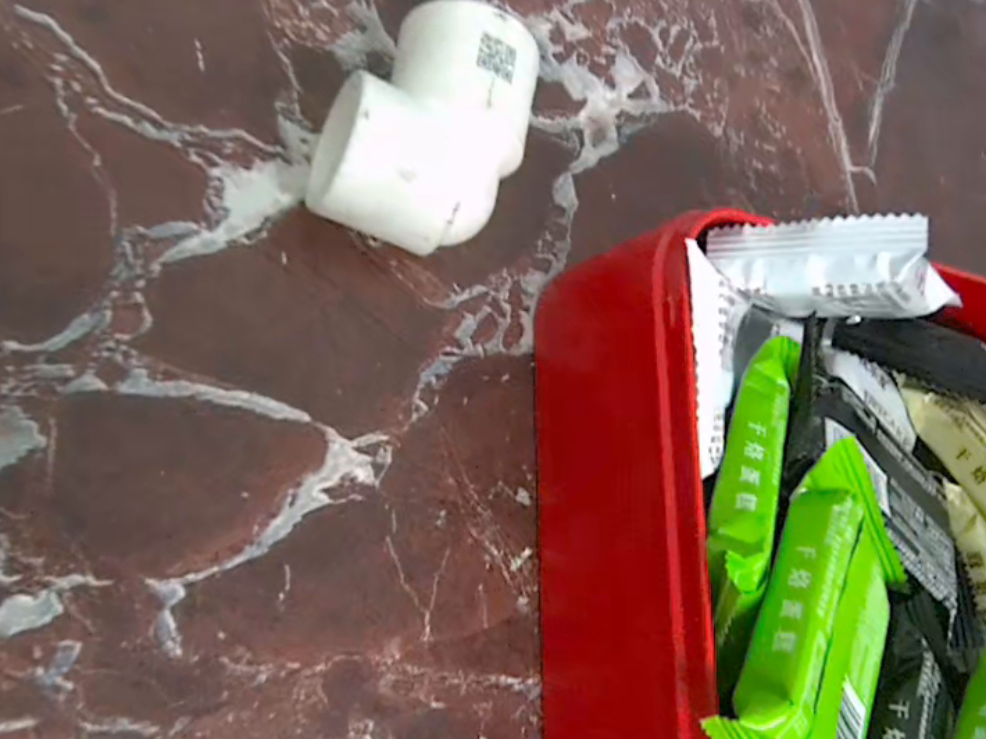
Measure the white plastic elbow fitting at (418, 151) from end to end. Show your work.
Real span ~ 6.2 cm
Endpoints: (382, 241), (479, 1)
Span in the image = sqrt((479 - 382)**2 + (241 - 1)**2) = 259 px
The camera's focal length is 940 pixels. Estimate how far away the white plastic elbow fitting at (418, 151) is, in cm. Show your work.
Depth = focal length * real span / span in the image = 940 * 6.2 / 259 = 22.5 cm
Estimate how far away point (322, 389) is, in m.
0.228
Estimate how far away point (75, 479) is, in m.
0.193
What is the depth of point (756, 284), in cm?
24.8
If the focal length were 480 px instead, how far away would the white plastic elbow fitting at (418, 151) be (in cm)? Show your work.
Depth = focal length * real span / span in the image = 480 * 6.2 / 259 = 11.5 cm
